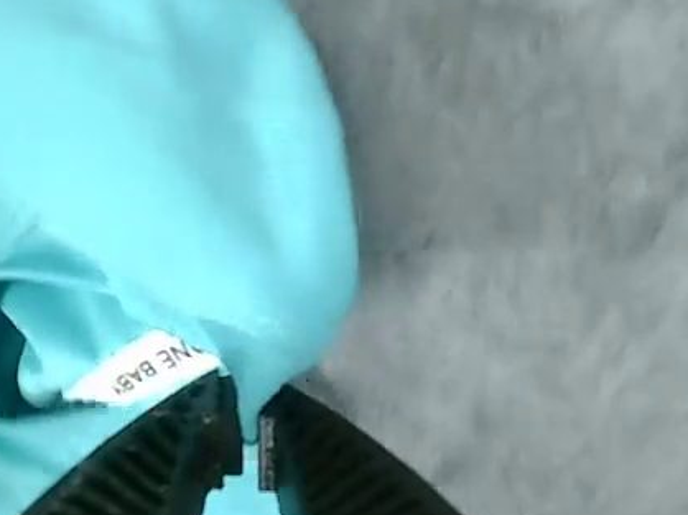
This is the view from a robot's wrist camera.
What's the camera's distance to point (x=310, y=112) in centimeters? Roughly is fine. Say it as you would aloud.
fourteen centimetres
How far does point (x=186, y=507) lie from the point of view of this shot in centimeters? Roughly is fine. Say it as you would aloud.
ten centimetres
Depth to point (x=440, y=441), please. In centimeters, please. Roughly is fine. Say it as you would aloud.
twenty-one centimetres
Tell me the distance from the viewpoint to point (x=22, y=227). In centimeters, please. Roughly is fine. Say it as you would aloud.
sixteen centimetres
